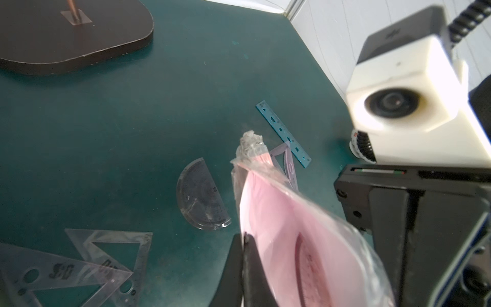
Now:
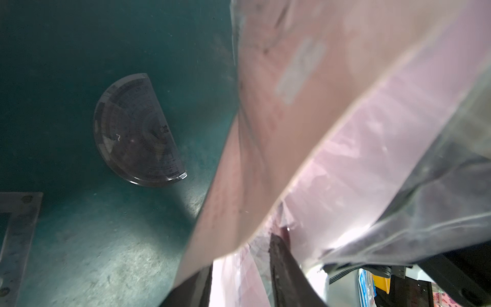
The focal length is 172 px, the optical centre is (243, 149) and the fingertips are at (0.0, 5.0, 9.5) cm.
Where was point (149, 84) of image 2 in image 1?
[204, 163]
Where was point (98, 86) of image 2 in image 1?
[179, 170]
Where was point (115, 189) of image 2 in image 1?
[187, 232]
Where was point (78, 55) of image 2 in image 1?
[170, 156]
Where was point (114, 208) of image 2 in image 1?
[186, 245]
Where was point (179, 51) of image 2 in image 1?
[220, 140]
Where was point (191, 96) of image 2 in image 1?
[229, 165]
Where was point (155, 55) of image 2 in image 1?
[207, 146]
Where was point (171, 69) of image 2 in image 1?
[216, 151]
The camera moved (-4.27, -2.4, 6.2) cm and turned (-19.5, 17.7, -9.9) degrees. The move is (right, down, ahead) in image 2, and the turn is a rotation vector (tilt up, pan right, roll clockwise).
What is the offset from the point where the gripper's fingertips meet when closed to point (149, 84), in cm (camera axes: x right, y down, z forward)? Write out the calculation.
Same point in image 1: (204, 163)
Lens distortion: small
Corrected for the turn = (204, 163) rotated by (19.5, -17.7, 9.9) degrees = (142, 87)
Shift in x = 142 − 149 = -7 px, too small to triangulate
Depth ≈ 15.6 cm
Right of the camera ≈ -8.5 cm
Down from the camera ≈ -5.5 cm
From the fingertips = (right, down, depth) − fingertips = (-8.5, -5.5, 15.6) − (0.0, 5.0, 9.5) = (-8.5, -10.5, 6.1) cm
Would the fingertips close on that exact spot? no
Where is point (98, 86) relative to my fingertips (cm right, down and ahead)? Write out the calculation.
Same point in image 1: (179, 170)
Lens distortion: small
Corrected for the turn = (179, 170) rotated by (19.5, -17.7, 9.9) degrees = (107, 89)
Shift in x = 107 − 98 = 9 px, too small to triangulate
Depth ≈ 13.1 cm
Right of the camera ≈ -11.0 cm
Down from the camera ≈ -4.5 cm
From the fingertips = (right, down, depth) − fingertips = (-11.0, -4.5, 13.1) − (0.0, 5.0, 9.5) = (-11.0, -9.5, 3.6) cm
Would the fingertips close on that exact spot? no
